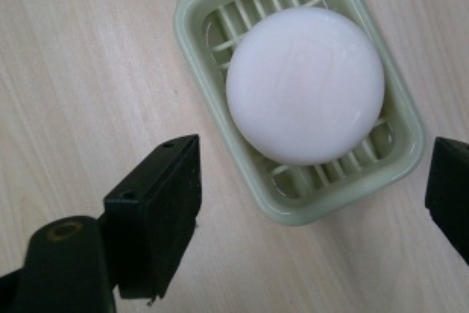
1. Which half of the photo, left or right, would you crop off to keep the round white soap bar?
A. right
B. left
B.
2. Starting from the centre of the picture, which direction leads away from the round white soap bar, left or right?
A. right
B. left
B.
